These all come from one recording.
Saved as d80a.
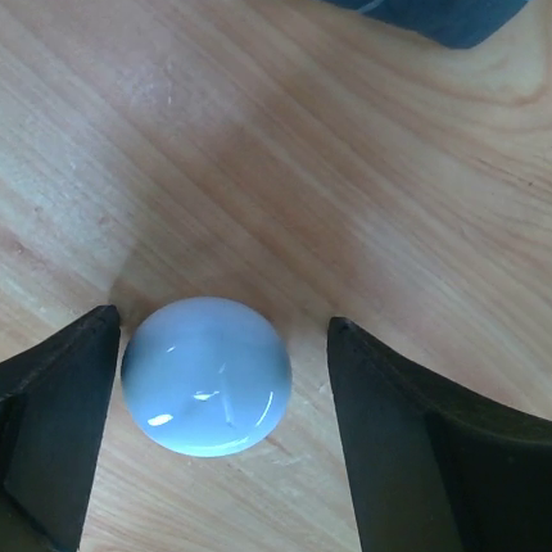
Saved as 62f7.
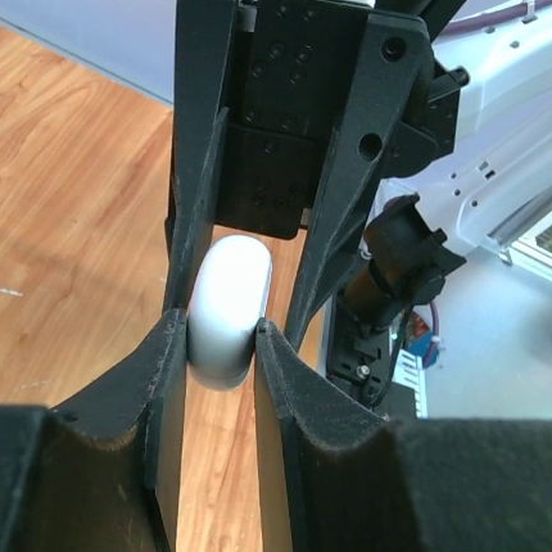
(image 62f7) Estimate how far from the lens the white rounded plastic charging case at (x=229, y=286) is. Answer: approx. 141 mm
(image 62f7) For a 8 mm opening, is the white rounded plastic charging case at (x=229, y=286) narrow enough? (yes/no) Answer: no
